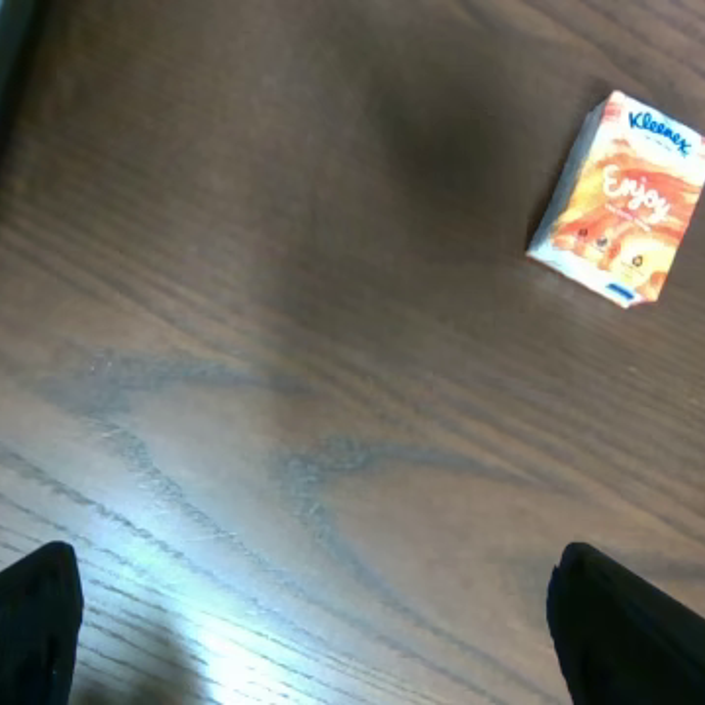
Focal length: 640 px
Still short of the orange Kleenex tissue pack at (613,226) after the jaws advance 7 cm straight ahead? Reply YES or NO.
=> YES.
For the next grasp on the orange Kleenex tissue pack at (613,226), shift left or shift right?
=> Right.
